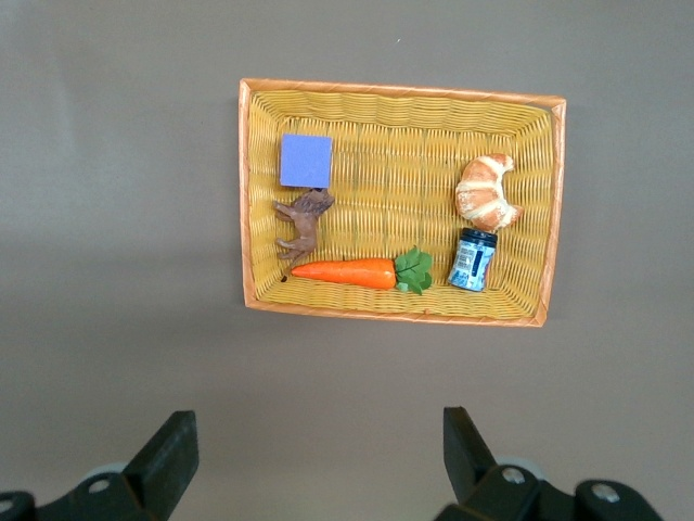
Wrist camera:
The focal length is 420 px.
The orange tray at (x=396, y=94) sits 42.3 cm from the gripper's fingertips.
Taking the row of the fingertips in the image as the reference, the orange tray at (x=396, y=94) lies above it.
